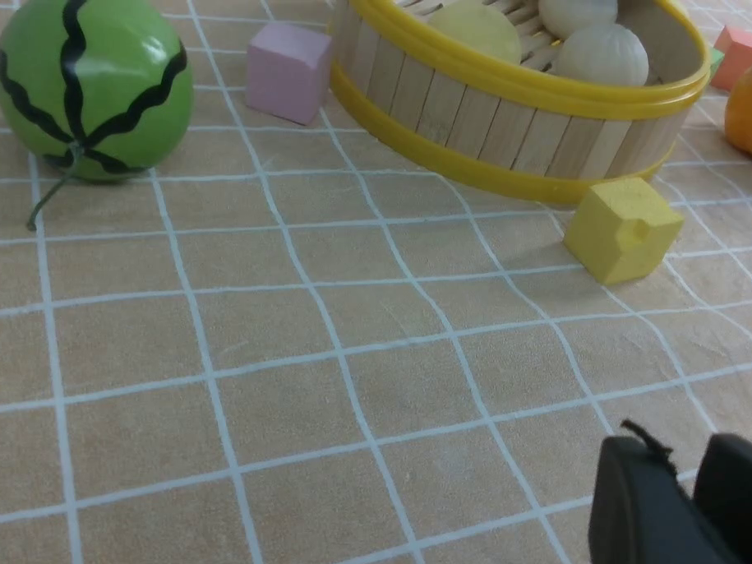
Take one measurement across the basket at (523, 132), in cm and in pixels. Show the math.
True span ≈ 18.1 cm
Edge pixels: (340, 101), (694, 101)
Span in pixels = 694 - 340 = 354 px
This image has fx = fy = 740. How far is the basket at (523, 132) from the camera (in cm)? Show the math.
Depth = focal length · true span / span in pixels = 740 · 18.1 / 354 = 37.8 cm
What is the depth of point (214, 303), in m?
0.276
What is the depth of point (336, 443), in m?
0.247
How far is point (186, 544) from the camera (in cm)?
21.1
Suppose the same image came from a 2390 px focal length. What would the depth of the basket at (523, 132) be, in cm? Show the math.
Depth = focal length · true span / span in pixels = 2390 · 18.1 / 354 = 122.2 cm
